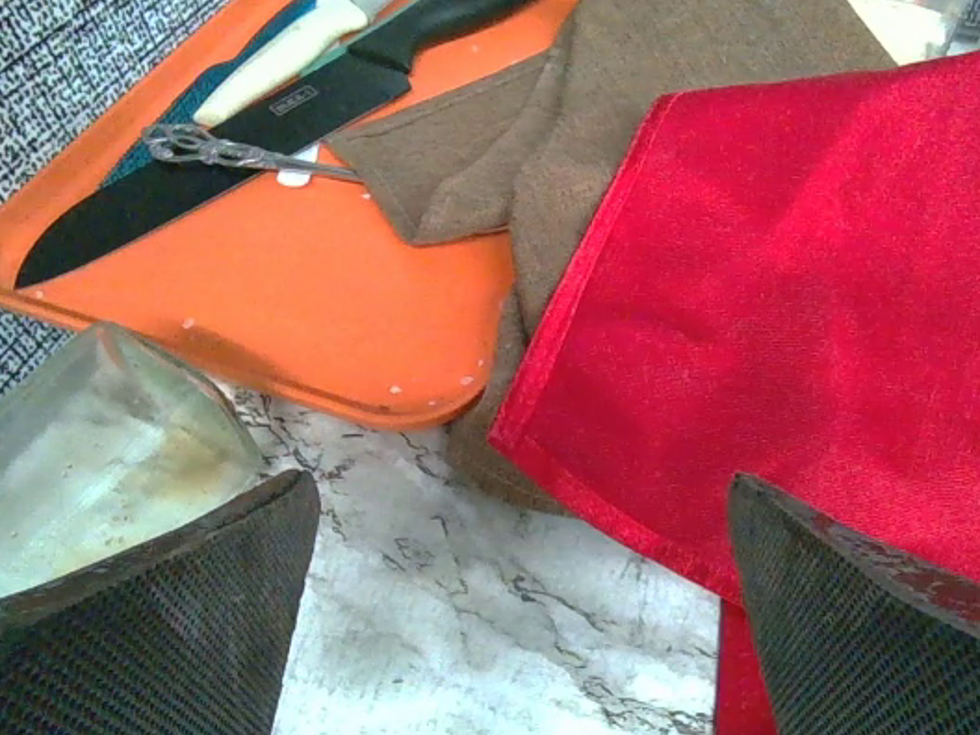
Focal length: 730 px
Suppose the gripper extends 50 centimeters forward. Do the fingertips end up short of the point level with the brown cloth at x=657, y=34?
A) No B) Yes
A
From what you can see on screen, is the brown cloth at x=657, y=34 up or down from the red cloth at x=838, y=290?
A) up B) down
A
Right or left: which way would the orange tray at x=290, y=294 need to move to be horizontally centred in the frame?
A) right B) left
A
quick one: does the brown cloth at x=657, y=34 have to move left or right to line up with the gripper?
A) left B) right
A
In this image, should the gripper shift left or right to widen the gap between itself and the red cloth at x=838, y=290?
A) left B) right
A
Assuming the orange tray at x=290, y=294 stays put, should the brown cloth at x=657, y=34 be carried down or up in the picture to reach it?
A) up B) down
B
